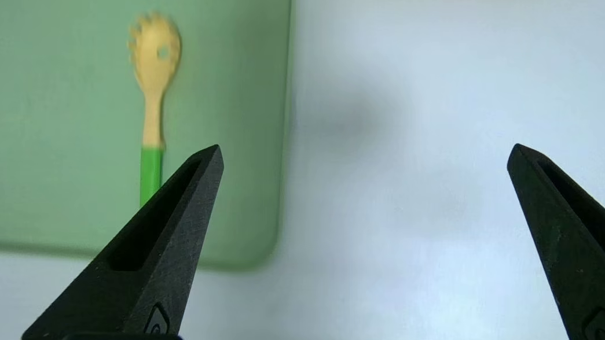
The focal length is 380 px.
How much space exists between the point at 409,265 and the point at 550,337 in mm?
114

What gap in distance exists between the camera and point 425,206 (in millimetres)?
274

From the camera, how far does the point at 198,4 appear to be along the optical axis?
0.304 m

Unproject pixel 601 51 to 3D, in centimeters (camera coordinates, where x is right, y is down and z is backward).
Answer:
(21.8, -8.7, -25.5)

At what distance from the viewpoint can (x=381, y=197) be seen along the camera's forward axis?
0.279 meters

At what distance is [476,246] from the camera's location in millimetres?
267

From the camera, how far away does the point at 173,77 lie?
30.6cm

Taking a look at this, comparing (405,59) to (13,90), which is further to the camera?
(13,90)

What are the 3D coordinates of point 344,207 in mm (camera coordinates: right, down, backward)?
(33, 29, -284)

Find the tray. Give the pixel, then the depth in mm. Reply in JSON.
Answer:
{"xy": [44, 136], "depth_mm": 324}

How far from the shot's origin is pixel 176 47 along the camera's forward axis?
301 mm

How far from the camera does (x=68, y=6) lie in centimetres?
32.3

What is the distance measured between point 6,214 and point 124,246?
0.324 meters

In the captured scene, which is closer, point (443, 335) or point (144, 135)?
point (443, 335)

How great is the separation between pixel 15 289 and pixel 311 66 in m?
0.305

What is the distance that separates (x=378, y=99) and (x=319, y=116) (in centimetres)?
4.7

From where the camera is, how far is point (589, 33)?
257mm

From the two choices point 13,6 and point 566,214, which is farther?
point 13,6
